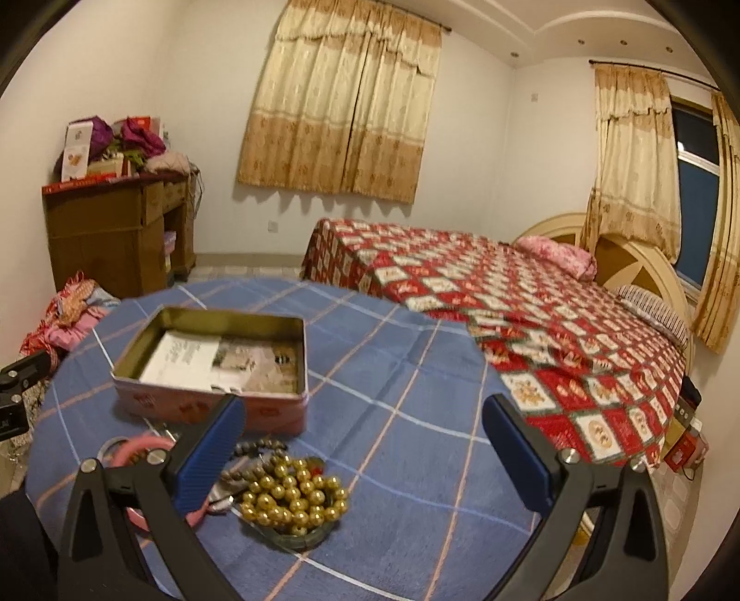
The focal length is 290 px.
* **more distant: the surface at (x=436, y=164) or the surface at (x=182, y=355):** the surface at (x=436, y=164)
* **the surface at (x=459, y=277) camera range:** 31 inches
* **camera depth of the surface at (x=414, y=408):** 12 inches
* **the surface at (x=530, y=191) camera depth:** 85 inches
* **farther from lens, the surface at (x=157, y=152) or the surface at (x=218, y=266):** the surface at (x=218, y=266)
